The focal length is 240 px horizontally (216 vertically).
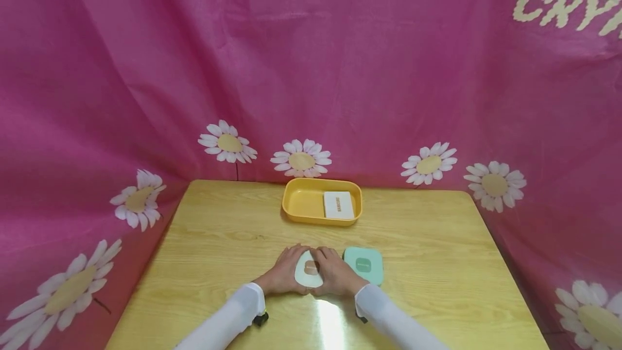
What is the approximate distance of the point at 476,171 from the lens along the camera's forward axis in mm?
770

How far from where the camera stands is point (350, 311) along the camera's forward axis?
22.73 inches

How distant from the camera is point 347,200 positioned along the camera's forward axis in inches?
31.06

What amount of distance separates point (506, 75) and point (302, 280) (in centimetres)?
68.6

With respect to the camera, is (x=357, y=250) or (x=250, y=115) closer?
(x=250, y=115)

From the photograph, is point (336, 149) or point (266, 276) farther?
point (336, 149)

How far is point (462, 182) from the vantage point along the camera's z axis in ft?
2.740

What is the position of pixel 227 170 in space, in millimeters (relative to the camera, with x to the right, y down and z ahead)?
(-275, -18, 841)

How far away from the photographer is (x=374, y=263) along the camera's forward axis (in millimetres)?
651

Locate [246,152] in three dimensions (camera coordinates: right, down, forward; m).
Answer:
(-0.182, -0.077, 0.735)

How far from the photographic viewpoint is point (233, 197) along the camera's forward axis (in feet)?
2.756

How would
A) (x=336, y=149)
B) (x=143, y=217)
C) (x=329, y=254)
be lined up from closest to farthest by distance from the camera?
(x=143, y=217) < (x=329, y=254) < (x=336, y=149)

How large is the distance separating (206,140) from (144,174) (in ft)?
0.690

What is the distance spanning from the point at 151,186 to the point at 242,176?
339 mm

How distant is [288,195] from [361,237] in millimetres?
266

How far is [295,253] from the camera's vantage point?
642mm

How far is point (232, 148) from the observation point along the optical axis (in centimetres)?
75.5

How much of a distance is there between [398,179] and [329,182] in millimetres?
234

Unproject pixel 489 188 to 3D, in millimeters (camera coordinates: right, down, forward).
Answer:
(573, 47, 765)

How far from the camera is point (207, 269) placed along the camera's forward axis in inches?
25.91

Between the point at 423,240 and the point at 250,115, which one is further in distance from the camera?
the point at 423,240

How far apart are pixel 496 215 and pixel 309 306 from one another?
64.3 centimetres

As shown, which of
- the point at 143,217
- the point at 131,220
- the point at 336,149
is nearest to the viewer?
the point at 131,220
